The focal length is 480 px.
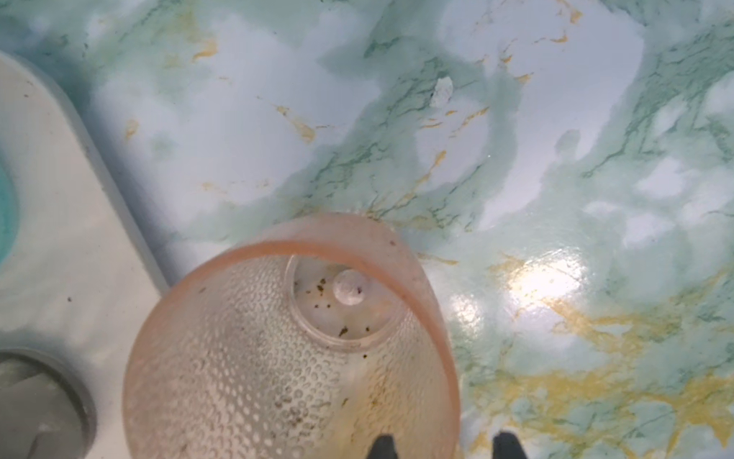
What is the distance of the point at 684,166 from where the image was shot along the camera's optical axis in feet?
0.54

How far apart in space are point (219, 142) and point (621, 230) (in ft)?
0.49

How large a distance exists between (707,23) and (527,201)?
0.09 m

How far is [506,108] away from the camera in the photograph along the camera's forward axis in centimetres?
16.6

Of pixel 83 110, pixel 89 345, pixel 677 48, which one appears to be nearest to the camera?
pixel 677 48

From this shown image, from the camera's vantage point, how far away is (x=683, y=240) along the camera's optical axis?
171 millimetres

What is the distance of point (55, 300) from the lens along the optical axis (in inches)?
7.85

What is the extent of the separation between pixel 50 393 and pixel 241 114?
0.12 metres

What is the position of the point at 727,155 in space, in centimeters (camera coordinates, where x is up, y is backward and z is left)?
(2.5, -16.1, -13.3)

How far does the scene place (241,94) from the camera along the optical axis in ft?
0.57

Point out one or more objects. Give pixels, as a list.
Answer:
- pink glass (283, 385)

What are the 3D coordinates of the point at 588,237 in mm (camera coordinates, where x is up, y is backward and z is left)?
(-2, -174, -84)

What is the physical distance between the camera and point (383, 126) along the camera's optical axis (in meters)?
0.17

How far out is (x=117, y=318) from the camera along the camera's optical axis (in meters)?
0.20

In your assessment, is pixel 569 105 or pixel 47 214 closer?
pixel 569 105

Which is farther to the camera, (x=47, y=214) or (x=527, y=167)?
(x=47, y=214)

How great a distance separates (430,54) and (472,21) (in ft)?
0.06

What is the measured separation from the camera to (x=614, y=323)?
0.18 metres
